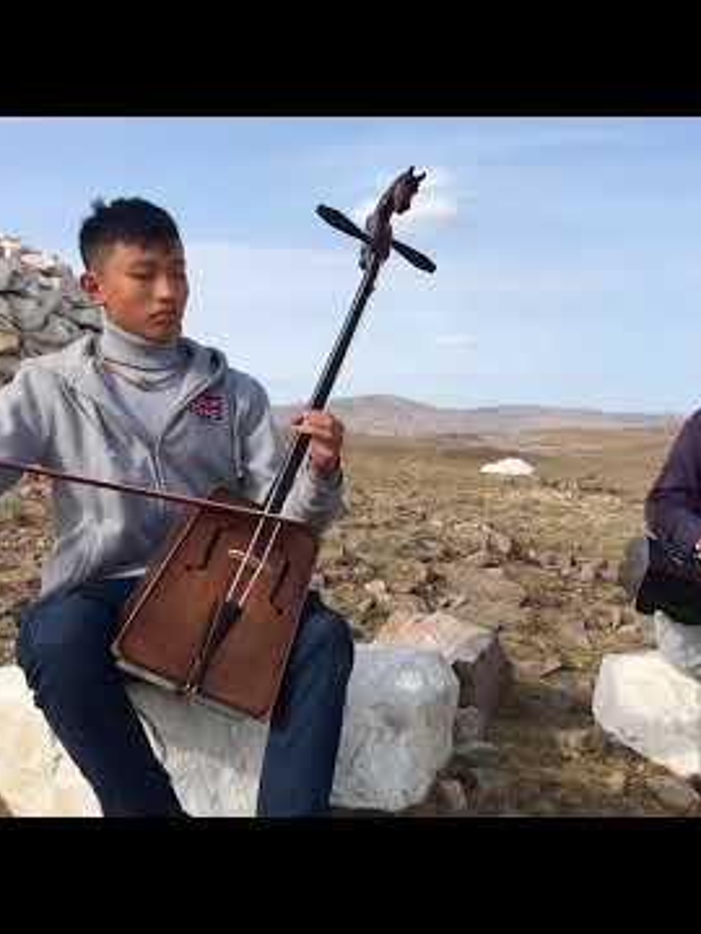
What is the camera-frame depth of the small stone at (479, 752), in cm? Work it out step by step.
Edge pixels: (452, 757), (500, 753)
Real span parallel to the image plane ≈ 16.8 cm
Span in pixels = √((500 - 452)² + (757 - 753)²) = 48 px
Focal length ≈ 1130 px
Distance from the camera = focal length · real span / span in pixels = 1130 · 16.8 / 48 = 395.5 cm
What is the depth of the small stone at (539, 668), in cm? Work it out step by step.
Edge pixels: (515, 669), (564, 663)
Real span parallel to the image plane ≈ 21.9 cm
Span in pixels = √((564 - 515)² + (669 - 663)²) = 49 px
Distance from the camera = focal length · real span / span in pixels = 1130 · 21.9 / 49 = 505.0 cm
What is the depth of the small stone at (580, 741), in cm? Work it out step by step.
Edge pixels: (554, 741), (601, 741)
Real span parallel to the image plane ≈ 17.2 cm
Span in pixels = 601 - 554 = 47 px
Distance from the camera = focal length · real span / span in pixels = 1130 · 17.2 / 47 = 413.5 cm
